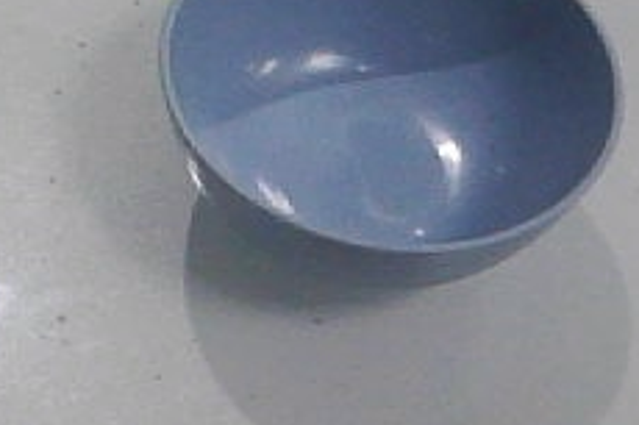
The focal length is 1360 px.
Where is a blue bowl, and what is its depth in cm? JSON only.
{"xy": [395, 93], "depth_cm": 45.5}
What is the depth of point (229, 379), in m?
0.398
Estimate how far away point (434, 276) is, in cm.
37.5
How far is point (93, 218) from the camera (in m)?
0.430
